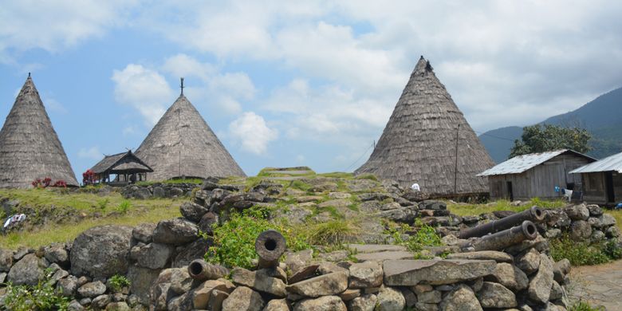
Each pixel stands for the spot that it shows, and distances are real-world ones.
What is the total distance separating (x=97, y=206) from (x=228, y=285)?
11318 millimetres

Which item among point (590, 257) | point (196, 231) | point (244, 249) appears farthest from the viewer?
point (590, 257)

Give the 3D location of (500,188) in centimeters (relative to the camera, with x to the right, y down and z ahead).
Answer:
(869, 152, 2234)

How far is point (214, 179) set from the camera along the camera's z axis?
13.8m

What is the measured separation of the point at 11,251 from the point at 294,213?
5.23 meters

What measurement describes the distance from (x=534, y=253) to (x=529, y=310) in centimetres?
69

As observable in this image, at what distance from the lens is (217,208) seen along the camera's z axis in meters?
8.19

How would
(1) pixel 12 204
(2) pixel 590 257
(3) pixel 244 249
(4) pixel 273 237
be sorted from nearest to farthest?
(4) pixel 273 237
(3) pixel 244 249
(2) pixel 590 257
(1) pixel 12 204

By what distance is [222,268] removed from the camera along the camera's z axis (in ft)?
17.4

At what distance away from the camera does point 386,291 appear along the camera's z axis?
498 centimetres

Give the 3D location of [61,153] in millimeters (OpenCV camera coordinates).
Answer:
(-14730, -117, 28703)

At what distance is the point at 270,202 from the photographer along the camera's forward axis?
862 centimetres

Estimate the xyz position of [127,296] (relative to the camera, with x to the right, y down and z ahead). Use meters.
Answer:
(-2.99, 2.29, 7.92)

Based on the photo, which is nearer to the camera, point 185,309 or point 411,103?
point 185,309

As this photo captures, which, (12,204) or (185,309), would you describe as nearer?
(185,309)

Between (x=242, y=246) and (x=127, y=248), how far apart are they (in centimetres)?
325

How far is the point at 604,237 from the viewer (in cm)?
1059

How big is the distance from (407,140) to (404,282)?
2027 centimetres

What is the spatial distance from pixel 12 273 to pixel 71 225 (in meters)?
4.90

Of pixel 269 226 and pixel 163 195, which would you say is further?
pixel 163 195

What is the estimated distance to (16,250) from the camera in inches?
351

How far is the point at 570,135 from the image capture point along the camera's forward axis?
34250 millimetres

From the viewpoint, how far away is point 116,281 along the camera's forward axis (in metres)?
7.96
